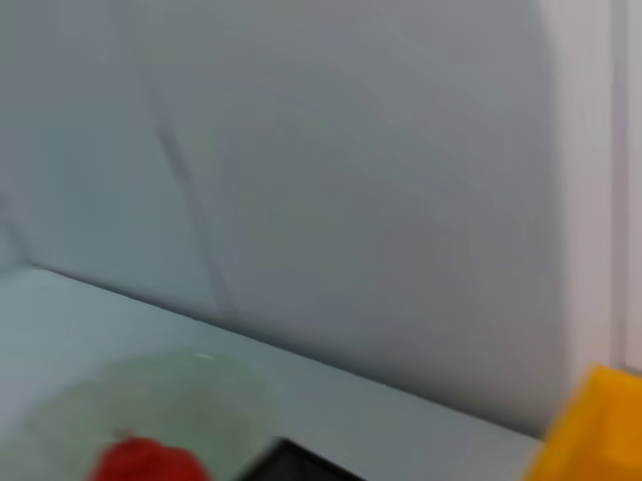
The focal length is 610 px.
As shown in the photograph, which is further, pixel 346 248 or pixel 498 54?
pixel 346 248

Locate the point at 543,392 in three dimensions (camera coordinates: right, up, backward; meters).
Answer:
(0.169, -0.118, -0.479)

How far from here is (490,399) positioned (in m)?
0.52

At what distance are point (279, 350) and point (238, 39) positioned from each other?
13.04 inches

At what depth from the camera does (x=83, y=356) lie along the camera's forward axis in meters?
0.72

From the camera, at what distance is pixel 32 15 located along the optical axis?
63.8cm

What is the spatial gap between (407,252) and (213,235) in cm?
24.3

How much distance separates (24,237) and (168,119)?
414 mm

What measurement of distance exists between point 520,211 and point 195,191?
34.3 centimetres

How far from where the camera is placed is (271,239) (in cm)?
59.1

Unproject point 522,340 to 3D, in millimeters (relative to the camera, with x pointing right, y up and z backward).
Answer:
(149, -75, -467)

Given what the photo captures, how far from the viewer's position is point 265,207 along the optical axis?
573mm

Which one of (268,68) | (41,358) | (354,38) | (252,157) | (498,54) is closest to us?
(498,54)

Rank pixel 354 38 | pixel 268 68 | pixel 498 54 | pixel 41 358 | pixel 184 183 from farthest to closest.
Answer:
pixel 41 358 > pixel 184 183 > pixel 268 68 > pixel 354 38 > pixel 498 54

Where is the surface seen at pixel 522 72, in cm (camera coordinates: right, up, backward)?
(11.6, 10.1, -36.6)

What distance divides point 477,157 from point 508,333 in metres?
0.15

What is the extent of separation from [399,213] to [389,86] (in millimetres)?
102

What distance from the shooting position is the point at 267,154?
1.758 ft

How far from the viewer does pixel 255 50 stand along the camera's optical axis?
483 mm

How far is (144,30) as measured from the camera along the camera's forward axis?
550 mm

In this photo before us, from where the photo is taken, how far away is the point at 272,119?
51.1 centimetres

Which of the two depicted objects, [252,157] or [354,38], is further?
[252,157]

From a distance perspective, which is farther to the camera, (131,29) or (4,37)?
(4,37)
